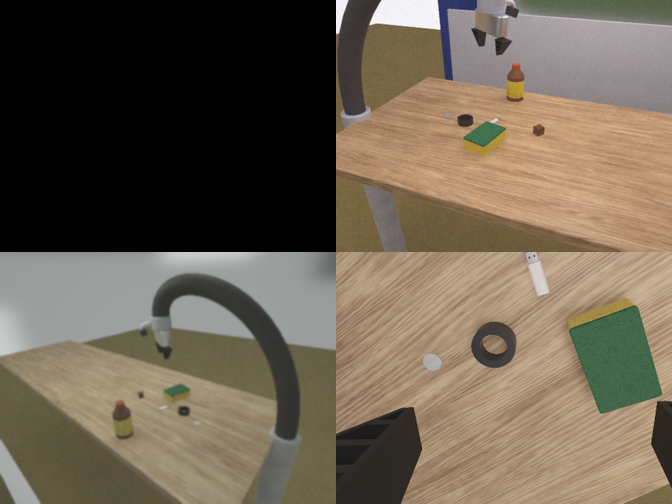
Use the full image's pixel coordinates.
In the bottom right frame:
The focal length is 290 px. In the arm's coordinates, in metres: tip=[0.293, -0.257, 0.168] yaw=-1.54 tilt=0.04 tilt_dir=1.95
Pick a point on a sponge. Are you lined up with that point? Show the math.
Sponge: pixel (615, 355)
Going straight down, the gripper lands at: (540, 290)
Gap right in the image ≈ 0.078 m
Gap up in the image ≈ -0.065 m
Image right, in the arm's axes = (cos(yaw), sin(yaw)) = (cos(-1.54), sin(-1.54)) = (0.031, -1.000)
Image up, in the arm's axes = (-sin(yaw), cos(yaw)) = (1.000, 0.031)
Move = gap right × image right + gap up × image up = 0.078 × (0.031, -1.000) + (-0.065) × (1.000, 0.031) = (-0.063, -0.080) m
New position = tip + move = (0.293, -0.257) + (-0.063, -0.080) = (0.230, -0.337) m
Distance to move = √((-0.063)² + (-0.080)²) = 0.102 m
Lined up (within 0.02 m)? 0.102 ≥ 0.02, so no
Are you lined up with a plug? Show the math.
Plug: pixel (537, 273)
Going straight down, the gripper lands at: (540, 290)
Gap right in the image ≈ -0.003 m
Gap up in the image ≈ 0.018 m
Image right, in the arm's axes = (cos(yaw), sin(yaw)) = (cos(-1.54), sin(-1.54)) = (0.031, -1.000)
Image up, in the arm's axes = (-sin(yaw), cos(yaw)) = (1.000, 0.031)
Move = gap right × image right + gap up × image up = -0.003 × (0.031, -1.000) + 0.018 × (1.000, 0.031) = (0.018, 0.004) m
New position = tip + move = (0.293, -0.257) + (0.018, 0.004) = (0.311, -0.253) m
Distance to move = √(0.018² + 0.004²) = 0.018 m
Lined up (within 0.02 m)? 0.018 < 0.02, so yes
